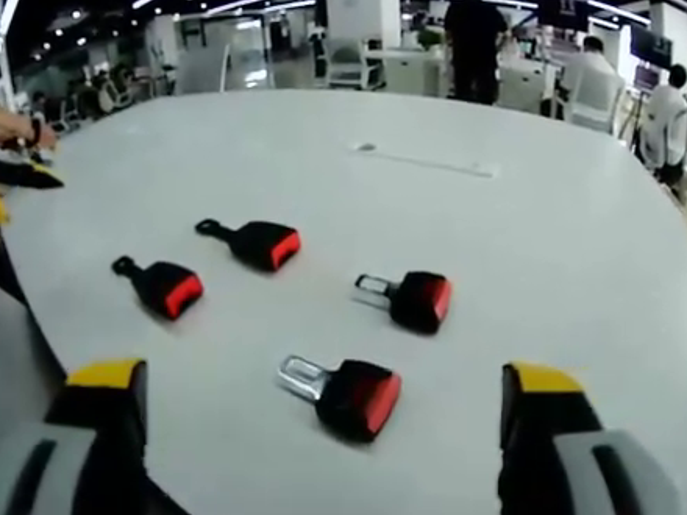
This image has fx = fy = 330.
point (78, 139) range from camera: 1060 mm
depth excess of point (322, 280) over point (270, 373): 86 mm
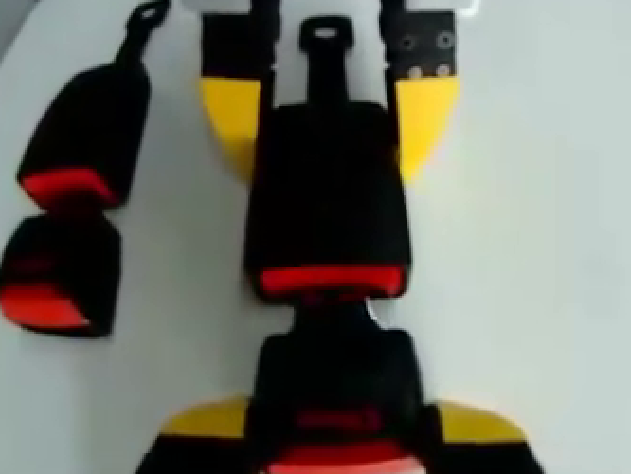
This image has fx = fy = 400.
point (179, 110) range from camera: 179 mm
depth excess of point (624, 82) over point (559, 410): 61 mm
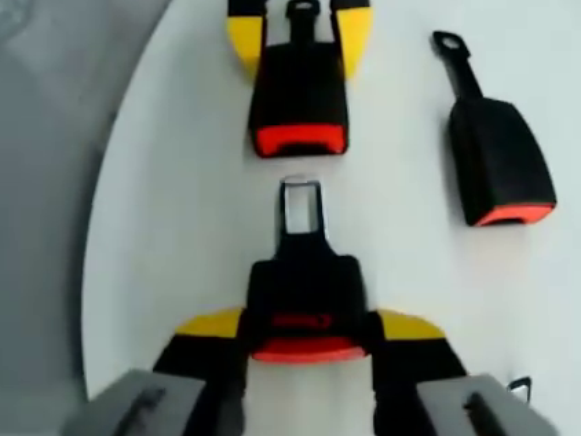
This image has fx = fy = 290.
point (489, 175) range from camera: 110 mm
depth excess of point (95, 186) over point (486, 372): 83 mm
